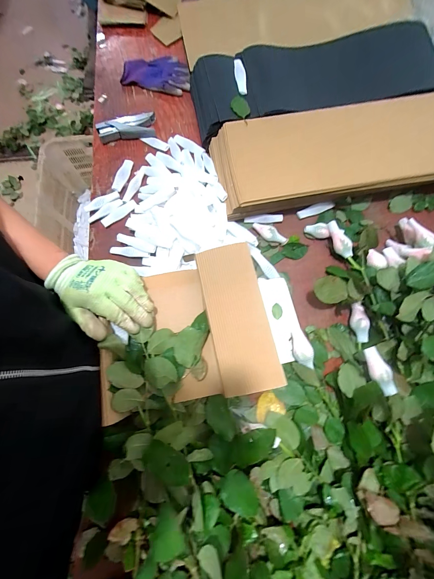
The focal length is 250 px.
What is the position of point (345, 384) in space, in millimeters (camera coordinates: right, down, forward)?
(230, 170, 447)

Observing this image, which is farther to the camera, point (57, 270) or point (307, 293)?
point (307, 293)

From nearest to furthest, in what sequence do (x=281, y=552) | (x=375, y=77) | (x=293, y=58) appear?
(x=281, y=552) < (x=293, y=58) < (x=375, y=77)

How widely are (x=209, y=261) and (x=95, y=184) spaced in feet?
1.49

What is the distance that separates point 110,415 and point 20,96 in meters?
2.68

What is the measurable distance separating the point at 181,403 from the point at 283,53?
847 mm

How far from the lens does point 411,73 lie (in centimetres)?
73.1

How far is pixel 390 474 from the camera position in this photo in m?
0.39

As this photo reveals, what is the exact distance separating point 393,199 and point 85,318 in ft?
2.34

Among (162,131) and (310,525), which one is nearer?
(310,525)

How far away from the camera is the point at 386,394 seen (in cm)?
42.9

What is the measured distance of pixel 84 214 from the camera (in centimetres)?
145.8

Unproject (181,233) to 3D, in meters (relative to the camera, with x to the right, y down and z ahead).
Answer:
(-0.076, -0.119, 0.531)

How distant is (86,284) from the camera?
34.2 cm

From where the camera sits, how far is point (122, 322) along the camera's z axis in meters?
0.36

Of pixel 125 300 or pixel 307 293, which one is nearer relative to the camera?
pixel 125 300

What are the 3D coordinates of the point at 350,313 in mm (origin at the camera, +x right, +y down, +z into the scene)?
(276, 50, 516)

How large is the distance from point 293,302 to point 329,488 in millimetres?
328

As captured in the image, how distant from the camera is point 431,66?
70.2cm

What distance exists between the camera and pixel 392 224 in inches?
23.63

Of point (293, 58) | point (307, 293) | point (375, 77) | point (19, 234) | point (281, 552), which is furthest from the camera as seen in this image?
point (375, 77)

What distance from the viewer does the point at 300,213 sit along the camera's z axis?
23.51 inches

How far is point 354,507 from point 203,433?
26.3 centimetres
